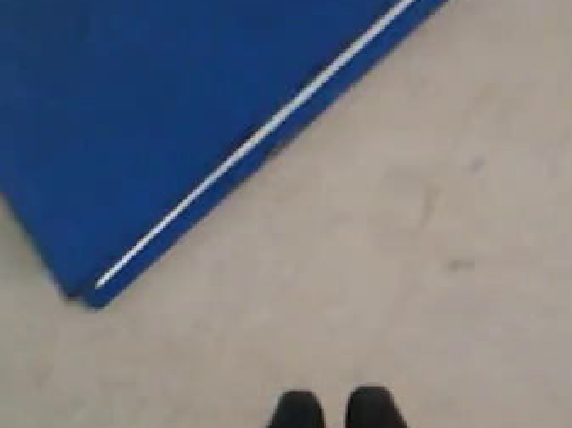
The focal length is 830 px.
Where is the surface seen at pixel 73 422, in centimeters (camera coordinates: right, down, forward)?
(-7.6, 7.5, 30.8)

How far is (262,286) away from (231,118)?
6.1cm

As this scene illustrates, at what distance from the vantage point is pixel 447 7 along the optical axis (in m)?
0.29

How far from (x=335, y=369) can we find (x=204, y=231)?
7.5 cm

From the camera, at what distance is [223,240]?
0.993 feet

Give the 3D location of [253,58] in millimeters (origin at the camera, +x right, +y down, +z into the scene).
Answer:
(-11, -56, 302)

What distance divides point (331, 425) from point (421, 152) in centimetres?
18.4

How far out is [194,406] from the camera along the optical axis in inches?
11.29

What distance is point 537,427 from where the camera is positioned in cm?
23.4

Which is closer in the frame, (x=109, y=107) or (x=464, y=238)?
(x=464, y=238)

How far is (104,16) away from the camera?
34.1 centimetres

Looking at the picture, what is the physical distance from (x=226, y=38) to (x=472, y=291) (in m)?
0.13

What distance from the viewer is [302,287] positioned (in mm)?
282

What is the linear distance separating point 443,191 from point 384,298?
40 mm

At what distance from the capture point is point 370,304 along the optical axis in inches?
10.58

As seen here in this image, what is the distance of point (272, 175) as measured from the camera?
0.30 meters

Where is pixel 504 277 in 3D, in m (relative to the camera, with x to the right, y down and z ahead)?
(0.067, 0.019, 0.251)

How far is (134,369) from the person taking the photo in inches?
11.92

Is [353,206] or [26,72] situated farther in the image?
[26,72]

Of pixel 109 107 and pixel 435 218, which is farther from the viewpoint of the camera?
pixel 109 107

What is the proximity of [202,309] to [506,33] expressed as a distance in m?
0.14
